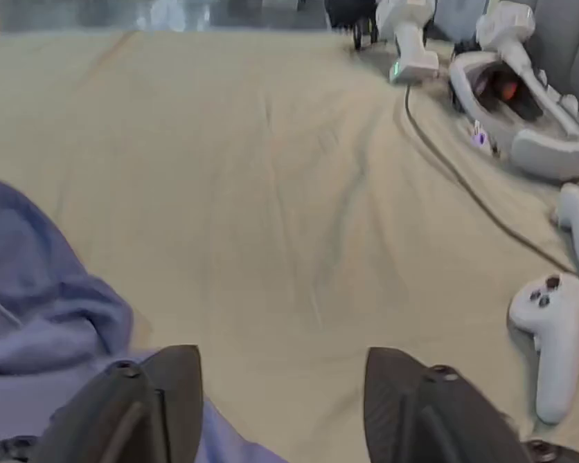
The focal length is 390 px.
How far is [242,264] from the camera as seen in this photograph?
31.8 cm

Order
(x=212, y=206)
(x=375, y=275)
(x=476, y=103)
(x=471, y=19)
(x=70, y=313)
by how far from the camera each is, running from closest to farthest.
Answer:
(x=70, y=313), (x=375, y=275), (x=212, y=206), (x=476, y=103), (x=471, y=19)

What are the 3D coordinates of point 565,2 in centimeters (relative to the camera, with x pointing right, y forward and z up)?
(55.8, 56.3, 43.6)

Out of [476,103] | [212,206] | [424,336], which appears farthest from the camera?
[476,103]

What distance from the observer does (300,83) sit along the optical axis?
59.8 centimetres

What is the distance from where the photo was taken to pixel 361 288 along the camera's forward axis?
314 mm

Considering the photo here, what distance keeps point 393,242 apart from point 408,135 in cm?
21.4

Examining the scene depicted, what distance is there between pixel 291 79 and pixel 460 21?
2.491m

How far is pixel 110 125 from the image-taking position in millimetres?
448

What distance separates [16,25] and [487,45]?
3.529 m

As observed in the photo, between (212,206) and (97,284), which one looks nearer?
(97,284)

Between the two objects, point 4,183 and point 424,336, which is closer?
point 424,336

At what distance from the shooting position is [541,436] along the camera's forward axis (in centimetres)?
22.5

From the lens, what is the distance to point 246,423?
22.6cm

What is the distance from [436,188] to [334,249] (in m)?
0.162

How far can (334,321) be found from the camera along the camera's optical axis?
11.36 inches

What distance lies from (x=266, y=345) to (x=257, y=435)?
6.6 cm

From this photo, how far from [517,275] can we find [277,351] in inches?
9.41

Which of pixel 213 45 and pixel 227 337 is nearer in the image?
pixel 227 337

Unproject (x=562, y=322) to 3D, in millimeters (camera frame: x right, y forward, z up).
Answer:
(213, 259, -78)

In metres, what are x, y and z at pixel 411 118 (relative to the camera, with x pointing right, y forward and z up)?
(0.180, 0.542, 0.163)

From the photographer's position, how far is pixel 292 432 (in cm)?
22.5

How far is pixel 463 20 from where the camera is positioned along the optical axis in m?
2.335
